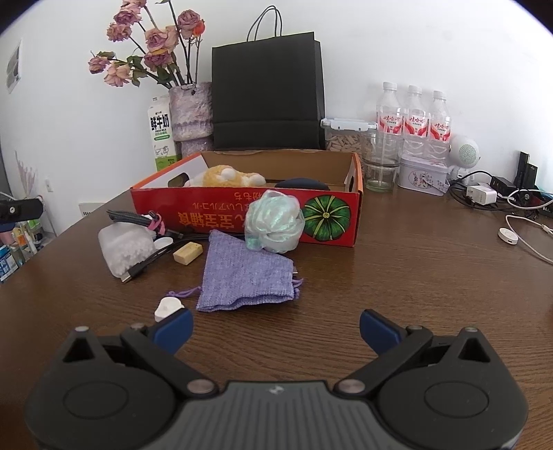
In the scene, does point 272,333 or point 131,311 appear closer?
point 272,333

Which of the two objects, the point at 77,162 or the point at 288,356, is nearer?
the point at 288,356

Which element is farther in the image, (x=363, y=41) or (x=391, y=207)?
(x=363, y=41)

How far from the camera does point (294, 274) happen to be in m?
0.254

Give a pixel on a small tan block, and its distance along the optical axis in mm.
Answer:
(187, 253), 286 mm

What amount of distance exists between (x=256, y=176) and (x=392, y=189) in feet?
0.898

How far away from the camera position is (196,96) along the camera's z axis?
51.6cm

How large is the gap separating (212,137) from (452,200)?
1.909 feet

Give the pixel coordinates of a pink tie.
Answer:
(156, 223)

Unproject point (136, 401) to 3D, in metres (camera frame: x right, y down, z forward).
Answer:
(-0.032, 0.034, 0.044)

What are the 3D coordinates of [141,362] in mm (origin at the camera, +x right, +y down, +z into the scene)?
(-42, 35, 66)

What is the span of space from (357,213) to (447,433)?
25.9 centimetres

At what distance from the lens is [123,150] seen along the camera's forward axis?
792 millimetres

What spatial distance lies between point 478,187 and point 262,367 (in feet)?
1.836

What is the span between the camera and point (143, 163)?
79.7cm

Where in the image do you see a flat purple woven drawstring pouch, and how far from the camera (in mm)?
(247, 273), 239 mm

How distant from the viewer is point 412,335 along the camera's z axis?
0.079 m

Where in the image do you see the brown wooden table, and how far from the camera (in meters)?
[415, 277], 0.247 meters

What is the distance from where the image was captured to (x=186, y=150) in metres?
0.606

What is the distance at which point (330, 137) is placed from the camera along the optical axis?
0.493 metres

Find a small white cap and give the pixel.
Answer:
[168,309]

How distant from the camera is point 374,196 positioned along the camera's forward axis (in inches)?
17.25
